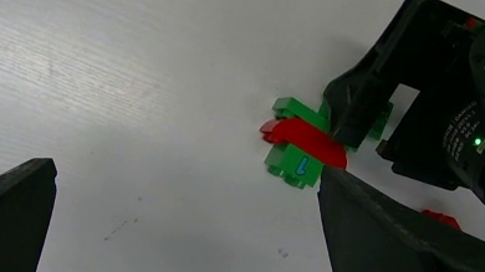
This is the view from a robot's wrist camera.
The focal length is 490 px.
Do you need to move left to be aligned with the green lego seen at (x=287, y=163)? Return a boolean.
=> false
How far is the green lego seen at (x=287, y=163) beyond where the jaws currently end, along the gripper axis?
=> Approx. 11.4cm.
